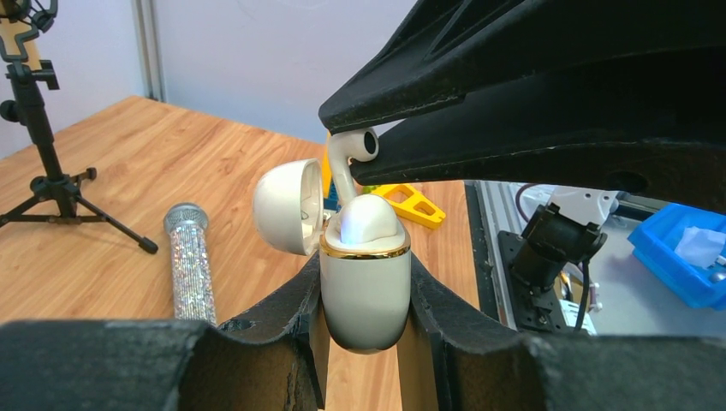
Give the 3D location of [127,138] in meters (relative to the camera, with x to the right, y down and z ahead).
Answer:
(-0.417, -0.122, 0.633)

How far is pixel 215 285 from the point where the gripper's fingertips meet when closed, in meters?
0.35

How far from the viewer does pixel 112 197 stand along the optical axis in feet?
1.68

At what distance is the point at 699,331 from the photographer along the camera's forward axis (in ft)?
1.81

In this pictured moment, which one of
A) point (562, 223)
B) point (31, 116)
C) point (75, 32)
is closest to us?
point (31, 116)

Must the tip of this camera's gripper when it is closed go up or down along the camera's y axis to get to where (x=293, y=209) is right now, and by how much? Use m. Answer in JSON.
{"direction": "up", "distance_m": 0.017}

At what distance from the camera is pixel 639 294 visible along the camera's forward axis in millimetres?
590

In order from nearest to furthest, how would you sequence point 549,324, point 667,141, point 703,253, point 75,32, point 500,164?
point 667,141 < point 500,164 < point 549,324 < point 75,32 < point 703,253

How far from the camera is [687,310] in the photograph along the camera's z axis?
0.59 m

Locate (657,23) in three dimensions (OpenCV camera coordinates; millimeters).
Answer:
(49, -31, 62)

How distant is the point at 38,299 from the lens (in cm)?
37.5

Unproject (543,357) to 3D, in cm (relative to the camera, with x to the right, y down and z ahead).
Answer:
(1.6, 1.4, 3.4)

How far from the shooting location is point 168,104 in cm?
82.6

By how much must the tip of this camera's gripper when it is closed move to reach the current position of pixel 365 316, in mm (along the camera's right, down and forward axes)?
(1, 7, -66)

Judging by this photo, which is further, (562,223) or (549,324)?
(549,324)

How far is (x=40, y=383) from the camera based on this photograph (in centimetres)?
3.1

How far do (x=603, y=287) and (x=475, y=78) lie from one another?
63.1 cm

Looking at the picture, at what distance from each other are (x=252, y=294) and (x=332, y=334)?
14.95 inches

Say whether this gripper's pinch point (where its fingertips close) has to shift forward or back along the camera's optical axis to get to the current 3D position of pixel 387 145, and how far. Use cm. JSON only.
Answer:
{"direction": "back", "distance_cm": 2.8}

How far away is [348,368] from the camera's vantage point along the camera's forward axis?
39.0cm

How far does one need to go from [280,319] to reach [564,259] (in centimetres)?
50.4

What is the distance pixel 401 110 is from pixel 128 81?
2.740 ft

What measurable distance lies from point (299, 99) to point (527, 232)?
525 millimetres

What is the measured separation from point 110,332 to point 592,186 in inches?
3.98

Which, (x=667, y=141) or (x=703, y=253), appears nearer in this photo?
(x=667, y=141)

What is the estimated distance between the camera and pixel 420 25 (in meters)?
0.11

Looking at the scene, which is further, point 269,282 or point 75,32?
point 75,32
